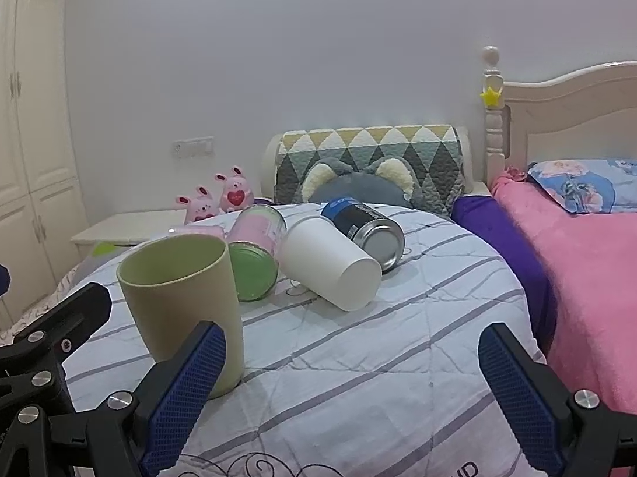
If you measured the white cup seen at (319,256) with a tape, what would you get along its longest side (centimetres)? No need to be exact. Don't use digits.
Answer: ten centimetres
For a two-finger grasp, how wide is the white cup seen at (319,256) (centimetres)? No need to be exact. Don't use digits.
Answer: six centimetres
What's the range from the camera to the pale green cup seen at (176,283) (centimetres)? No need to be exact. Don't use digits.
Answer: eighteen centimetres
